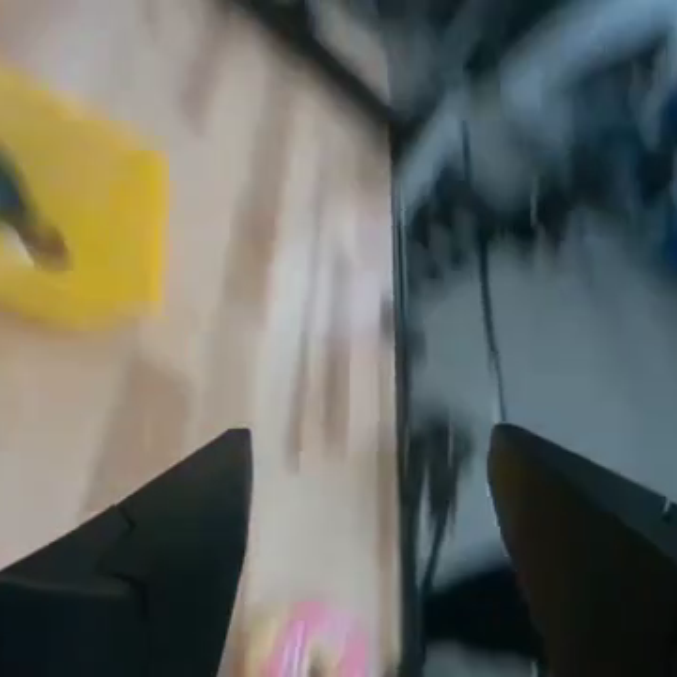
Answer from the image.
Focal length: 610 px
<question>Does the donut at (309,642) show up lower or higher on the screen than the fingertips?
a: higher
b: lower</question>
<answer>b</answer>
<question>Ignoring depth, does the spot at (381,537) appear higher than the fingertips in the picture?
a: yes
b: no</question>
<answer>b</answer>
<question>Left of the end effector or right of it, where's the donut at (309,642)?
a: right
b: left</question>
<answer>b</answer>
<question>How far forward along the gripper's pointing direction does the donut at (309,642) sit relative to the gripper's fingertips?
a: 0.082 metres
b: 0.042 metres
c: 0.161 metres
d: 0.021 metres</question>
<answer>c</answer>
